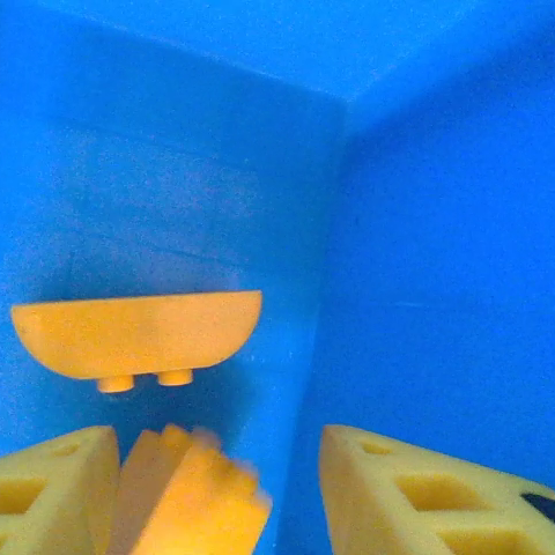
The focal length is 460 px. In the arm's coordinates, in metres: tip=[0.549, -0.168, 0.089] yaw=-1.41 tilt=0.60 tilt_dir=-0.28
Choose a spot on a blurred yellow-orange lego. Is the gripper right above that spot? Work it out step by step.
Blurred yellow-orange lego: pixel (192, 497)
Going straight down, the gripper lands at: (167, 401)
Gap right in the picture ~ -0.001 m
Gap up in the picture ~ -0.016 m
Picture right, in the arm's axes = (cos(yaw), sin(yaw)) = (cos(-1.41), sin(-1.41)) = (0.160, -0.987)
Picture up, in the arm's axes = (-sin(yaw), cos(yaw)) = (0.987, 0.160)
Move = gap right * picture right + gap up * picture up = -0.001 * (0.160, -0.987) + (-0.016) * (0.987, 0.160) = (-0.016, -0.002) m
Goal = tip + move = (0.549, -0.168) + (-0.016, -0.002) = (0.533, -0.170) m
Distance to move = sqrt((-0.016)**2 + (-0.002)**2) = 0.016 m
Lined up (within 0.02 m)? 0.016 < 0.02, so yes
